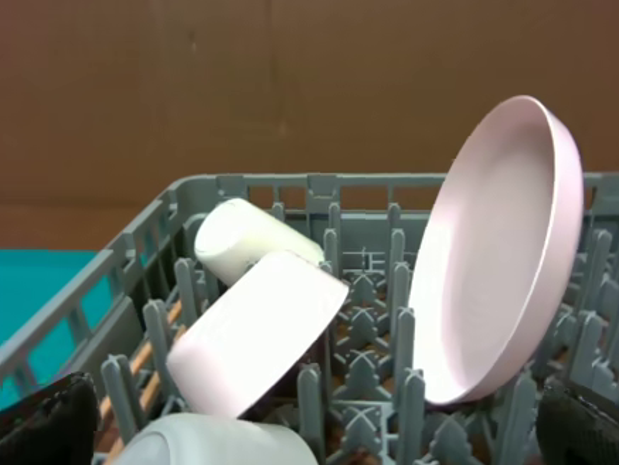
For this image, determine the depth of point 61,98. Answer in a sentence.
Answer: The range from the camera to point 61,98 is 63 cm.
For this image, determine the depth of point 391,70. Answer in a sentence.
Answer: The range from the camera to point 391,70 is 53 cm.
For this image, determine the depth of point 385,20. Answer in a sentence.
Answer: The range from the camera to point 385,20 is 51 cm.
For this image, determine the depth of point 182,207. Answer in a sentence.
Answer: The range from the camera to point 182,207 is 46 cm.
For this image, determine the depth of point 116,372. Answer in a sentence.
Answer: The range from the camera to point 116,372 is 25 cm.
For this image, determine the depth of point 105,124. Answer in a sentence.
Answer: The range from the camera to point 105,124 is 63 cm.
